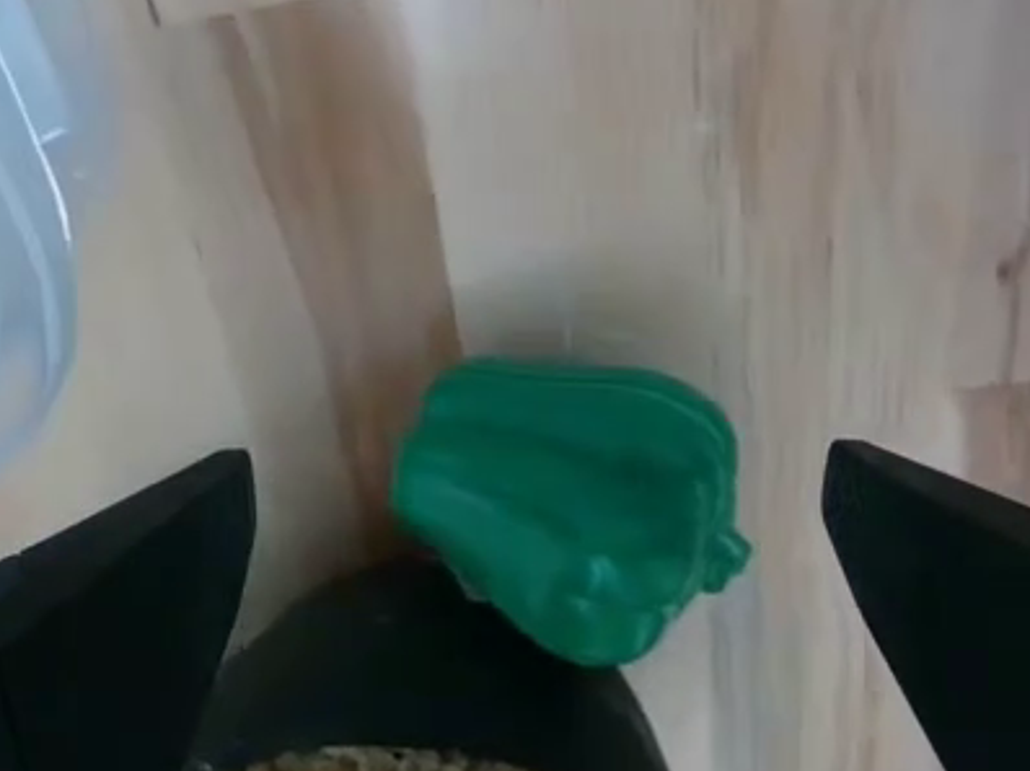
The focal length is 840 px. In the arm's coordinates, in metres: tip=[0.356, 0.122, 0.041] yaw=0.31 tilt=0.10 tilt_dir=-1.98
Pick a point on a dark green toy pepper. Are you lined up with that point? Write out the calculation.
Dark green toy pepper: at (575, 505)
Spot straight below the gripper: (533, 393)
Error right in the picture ≈ 0.007 m
Error up in the picture ≈ -0.012 m
Picture right, in the arm's axes = (cos(yaw), sin(yaw)) = (cos(0.31), sin(0.31)) = (0.952, 0.305)
Picture up, in the arm's axes = (-sin(yaw), cos(yaw)) = (-0.305, 0.952)
Move = error right × picture right + error up × picture up = 0.007 × (0.952, 0.305) + (-0.012) × (-0.305, 0.952) = (0.010, -0.009) m
New position = tip + move = (0.356, 0.122) + (0.010, -0.009) = (0.366, 0.113) m
Distance to move = √(0.010² + (-0.009)²) = 0.013 m
Lined up (within 0.02 m)? 0.013 < 0.02, so yes
